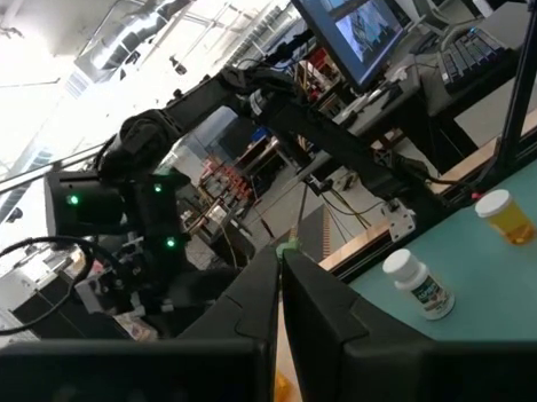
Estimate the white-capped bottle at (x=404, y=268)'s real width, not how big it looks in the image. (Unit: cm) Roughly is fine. about 4 cm
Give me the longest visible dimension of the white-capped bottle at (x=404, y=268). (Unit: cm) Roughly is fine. about 10 cm
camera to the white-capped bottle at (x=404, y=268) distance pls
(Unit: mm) about 483 mm
